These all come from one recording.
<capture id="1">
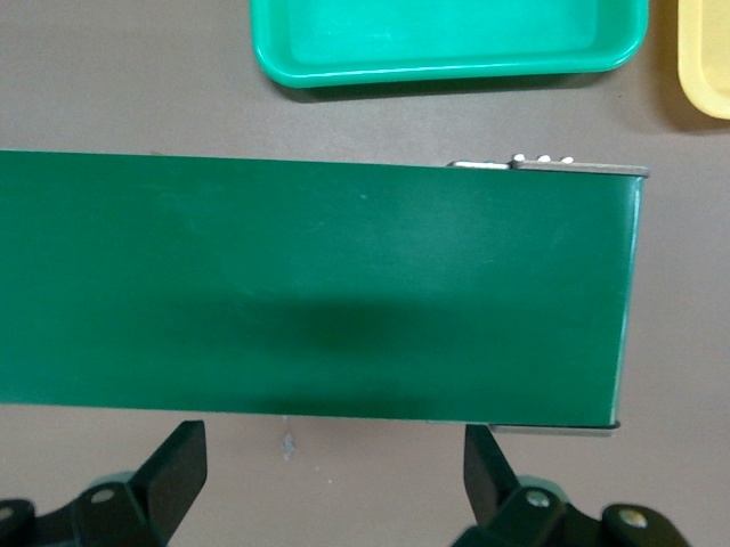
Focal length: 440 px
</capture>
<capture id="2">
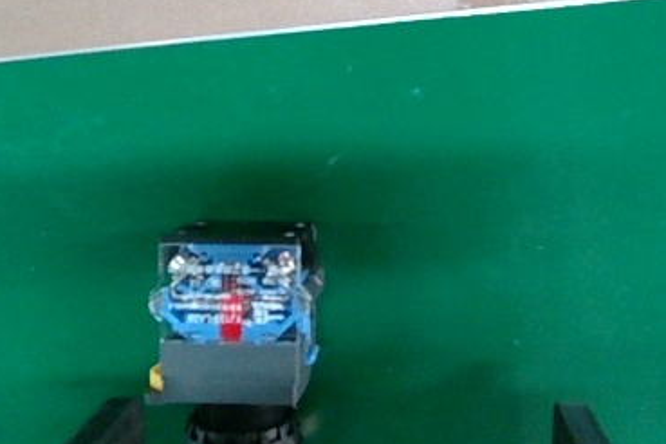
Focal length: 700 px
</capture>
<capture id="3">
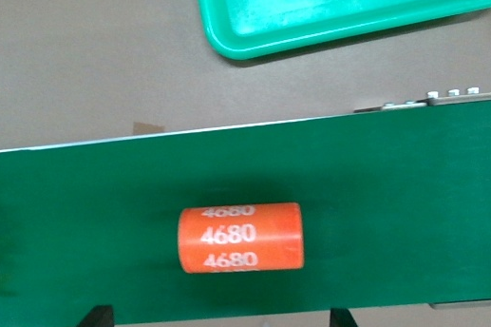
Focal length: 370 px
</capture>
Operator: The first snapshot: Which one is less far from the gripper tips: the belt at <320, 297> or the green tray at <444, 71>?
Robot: Go with the belt.
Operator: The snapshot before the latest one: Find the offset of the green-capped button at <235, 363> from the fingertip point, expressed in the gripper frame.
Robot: 2.4 cm left, 1.9 cm up and 1.3 cm back in the hand's frame.
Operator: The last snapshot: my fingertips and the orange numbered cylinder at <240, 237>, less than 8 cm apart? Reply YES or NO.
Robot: YES
